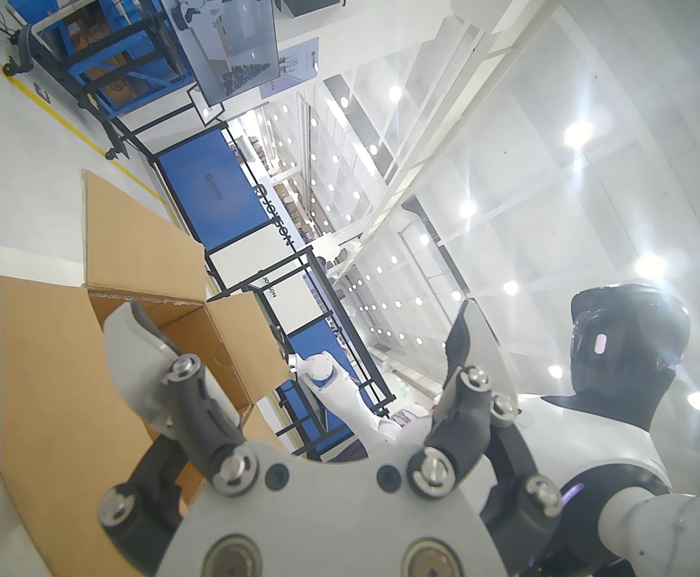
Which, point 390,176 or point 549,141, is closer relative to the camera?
point 549,141

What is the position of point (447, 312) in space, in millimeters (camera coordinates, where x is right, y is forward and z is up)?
(2632, 6094, -452)

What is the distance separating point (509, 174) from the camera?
163.11 inches

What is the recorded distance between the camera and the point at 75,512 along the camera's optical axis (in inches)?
4.86

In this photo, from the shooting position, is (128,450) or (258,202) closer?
(128,450)

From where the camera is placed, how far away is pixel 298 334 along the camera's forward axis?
332.4 cm

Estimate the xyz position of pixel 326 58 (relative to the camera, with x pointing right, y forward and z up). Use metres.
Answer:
(-0.109, 3.275, 3.068)

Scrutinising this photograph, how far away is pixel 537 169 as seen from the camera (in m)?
3.813

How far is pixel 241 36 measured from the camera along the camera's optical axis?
2.012 meters

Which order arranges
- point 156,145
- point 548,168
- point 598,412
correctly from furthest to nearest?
point 548,168 > point 156,145 > point 598,412

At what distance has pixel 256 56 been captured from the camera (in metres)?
2.238

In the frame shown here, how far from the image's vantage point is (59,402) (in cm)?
15.5

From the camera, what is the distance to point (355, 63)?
360.5cm

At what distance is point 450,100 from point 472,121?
751 mm

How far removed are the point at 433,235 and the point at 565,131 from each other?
2765mm

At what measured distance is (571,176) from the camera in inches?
145.16

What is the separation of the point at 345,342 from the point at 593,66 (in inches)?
198.49

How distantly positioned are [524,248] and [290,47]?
451.1 cm

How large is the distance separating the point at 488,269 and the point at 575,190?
71.89 inches

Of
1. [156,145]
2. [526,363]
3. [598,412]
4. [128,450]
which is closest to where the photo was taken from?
[128,450]

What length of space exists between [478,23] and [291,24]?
282.0cm

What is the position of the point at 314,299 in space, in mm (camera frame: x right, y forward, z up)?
(-255, 3382, -87)

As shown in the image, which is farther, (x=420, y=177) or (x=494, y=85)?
(x=420, y=177)
